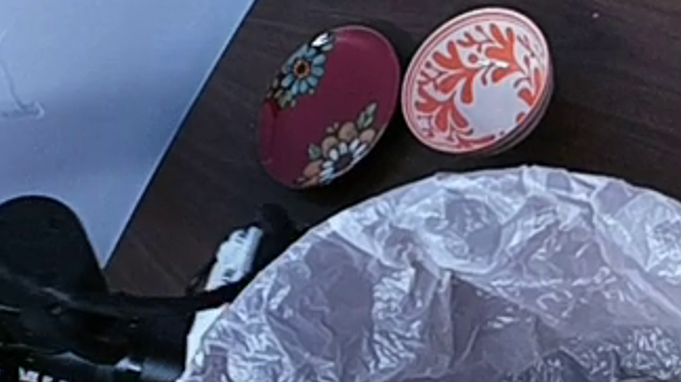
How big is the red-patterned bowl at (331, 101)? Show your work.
Physical size ≈ 15.4 cm
Edges: (279, 178), (377, 32)
Size in pixels = √((377 - 279)² + (178 - 32)²) = 176 px
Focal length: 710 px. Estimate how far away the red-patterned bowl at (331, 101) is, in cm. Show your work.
Depth = focal length × physical size / size in pixels = 710 × 15.4 / 176 = 62.1 cm
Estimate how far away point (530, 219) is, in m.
0.196
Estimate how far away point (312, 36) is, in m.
0.689
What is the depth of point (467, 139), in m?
0.513
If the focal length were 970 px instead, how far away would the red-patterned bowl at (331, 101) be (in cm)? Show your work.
Depth = focal length × physical size / size in pixels = 970 × 15.4 / 176 = 84.9 cm
